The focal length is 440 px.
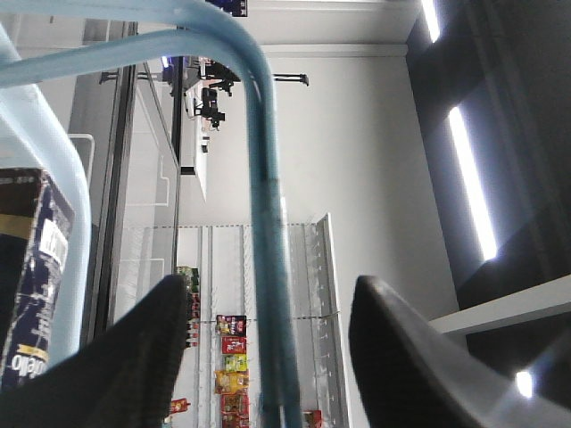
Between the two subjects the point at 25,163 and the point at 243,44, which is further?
the point at 25,163

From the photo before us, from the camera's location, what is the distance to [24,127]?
0.215 m

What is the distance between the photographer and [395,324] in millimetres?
92

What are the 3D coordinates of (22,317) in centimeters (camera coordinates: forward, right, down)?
(18.4, -10.4, 5.0)

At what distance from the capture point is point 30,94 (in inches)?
8.21

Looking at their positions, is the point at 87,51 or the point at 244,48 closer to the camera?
the point at 244,48

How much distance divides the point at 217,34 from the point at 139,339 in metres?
0.094

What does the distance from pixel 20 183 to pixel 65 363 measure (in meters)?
0.150

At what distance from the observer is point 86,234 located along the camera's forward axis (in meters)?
0.281

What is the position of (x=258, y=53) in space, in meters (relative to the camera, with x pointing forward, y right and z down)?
(0.132, -0.005, -0.042)

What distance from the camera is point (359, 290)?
11.2cm

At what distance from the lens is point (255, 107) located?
0.126m

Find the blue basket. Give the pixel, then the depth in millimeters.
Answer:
(263,224), 114 millimeters

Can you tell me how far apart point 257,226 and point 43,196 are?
13.9cm

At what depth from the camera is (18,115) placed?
0.207m

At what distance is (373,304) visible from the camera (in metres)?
0.101

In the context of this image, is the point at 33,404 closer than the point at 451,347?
Yes

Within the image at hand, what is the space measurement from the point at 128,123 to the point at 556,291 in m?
2.482
